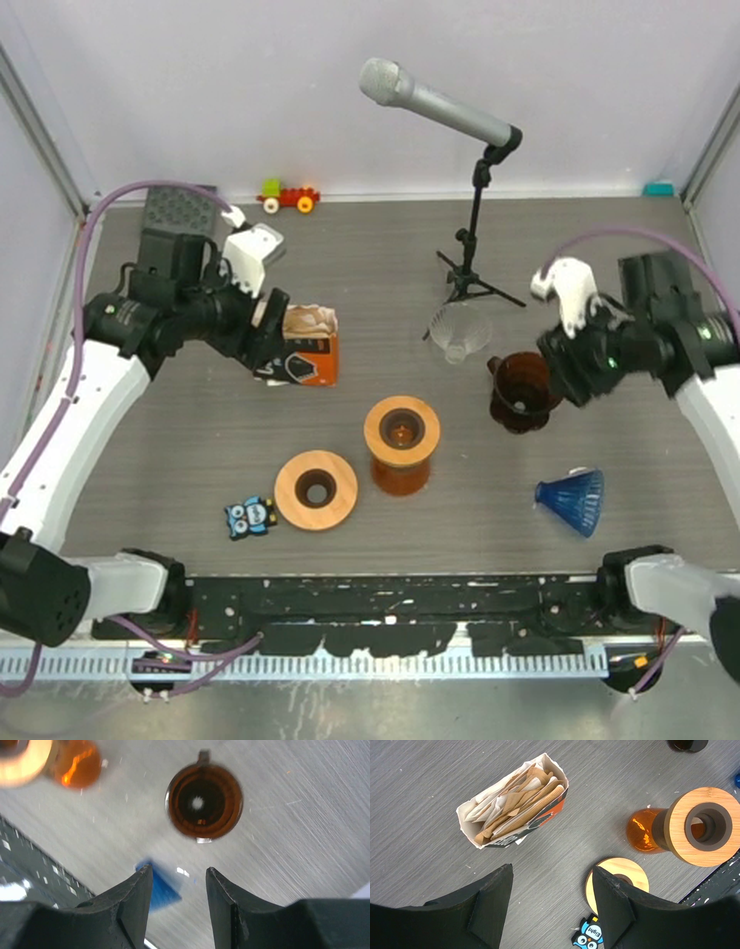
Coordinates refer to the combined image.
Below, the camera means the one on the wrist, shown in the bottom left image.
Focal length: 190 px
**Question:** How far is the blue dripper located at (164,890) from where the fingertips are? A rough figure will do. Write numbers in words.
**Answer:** nineteen centimetres

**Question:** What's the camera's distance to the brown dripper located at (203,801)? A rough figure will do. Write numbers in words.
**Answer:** thirty-three centimetres

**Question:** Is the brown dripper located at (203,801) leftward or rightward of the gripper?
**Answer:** right

